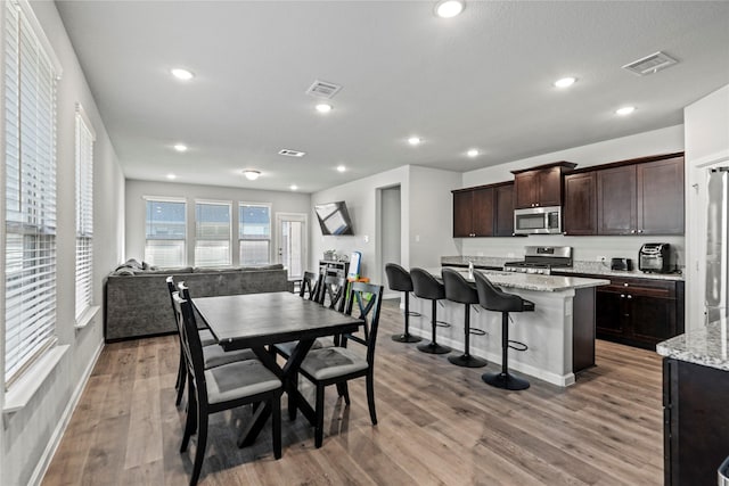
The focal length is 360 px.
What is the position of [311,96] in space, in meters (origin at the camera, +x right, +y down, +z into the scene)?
(-0.50, -1.39, 3.39)

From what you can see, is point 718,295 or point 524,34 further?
point 718,295

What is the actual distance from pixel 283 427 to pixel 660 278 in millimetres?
4198

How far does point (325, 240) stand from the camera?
9.33 m

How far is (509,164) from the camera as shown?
6250 millimetres

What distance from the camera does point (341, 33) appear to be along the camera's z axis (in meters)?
2.38

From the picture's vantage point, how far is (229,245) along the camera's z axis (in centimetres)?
892

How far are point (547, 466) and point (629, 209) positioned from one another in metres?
3.79

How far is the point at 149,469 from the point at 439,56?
322cm

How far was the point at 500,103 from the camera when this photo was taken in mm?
3562

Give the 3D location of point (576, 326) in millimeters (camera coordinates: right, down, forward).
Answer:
(1940, 760, 3275)

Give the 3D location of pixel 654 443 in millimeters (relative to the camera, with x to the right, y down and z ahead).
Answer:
(1767, 1222, 2186)

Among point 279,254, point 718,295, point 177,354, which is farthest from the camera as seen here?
point 279,254

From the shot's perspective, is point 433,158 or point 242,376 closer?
point 242,376

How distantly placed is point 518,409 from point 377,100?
2.94 meters

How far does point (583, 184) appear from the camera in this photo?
16.2 feet

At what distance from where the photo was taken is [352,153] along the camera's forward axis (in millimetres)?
5535

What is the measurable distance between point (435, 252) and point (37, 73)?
5780mm

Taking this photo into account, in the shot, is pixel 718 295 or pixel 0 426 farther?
pixel 718 295

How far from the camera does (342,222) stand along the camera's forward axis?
26.3ft

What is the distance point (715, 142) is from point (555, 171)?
1944 mm

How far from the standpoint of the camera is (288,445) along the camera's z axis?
2172mm

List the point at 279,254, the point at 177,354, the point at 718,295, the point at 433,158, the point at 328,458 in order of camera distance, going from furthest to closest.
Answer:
1. the point at 279,254
2. the point at 433,158
3. the point at 177,354
4. the point at 718,295
5. the point at 328,458
